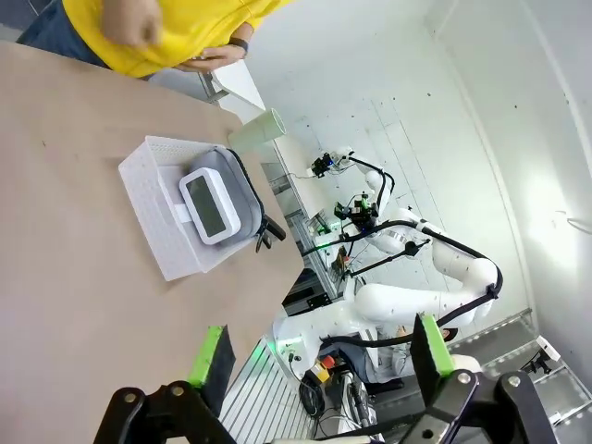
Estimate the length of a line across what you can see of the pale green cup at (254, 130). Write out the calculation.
Actual size ≈ 7.5 cm
Endpoints: (249, 121), (261, 143)
Size in pixels = √((261 - 249)² + (143 - 121)²) = 25 px
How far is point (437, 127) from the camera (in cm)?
316.4
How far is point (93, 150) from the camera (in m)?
0.420
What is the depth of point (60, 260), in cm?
30.9
